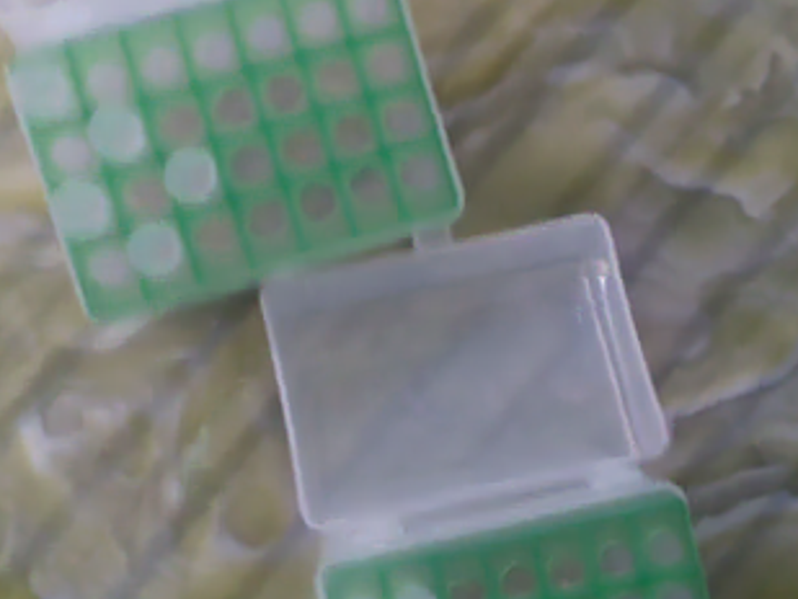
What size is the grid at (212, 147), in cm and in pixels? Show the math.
Physical size ≈ 12.0 cm
Endpoints: (48, 196), (427, 84)
Size in the image = √((427 - 48)² + (196 - 84)²) = 395 px
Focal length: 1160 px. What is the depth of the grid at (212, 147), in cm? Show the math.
Depth = focal length × physical size / size in the image = 1160 × 12.0 / 395 = 35.2 cm
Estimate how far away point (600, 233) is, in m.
0.421
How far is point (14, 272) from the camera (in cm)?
48.6
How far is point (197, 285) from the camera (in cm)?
36.0
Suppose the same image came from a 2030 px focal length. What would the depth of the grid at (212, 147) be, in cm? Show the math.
Depth = focal length × physical size / size in the image = 2030 × 12.0 / 395 = 61.7 cm
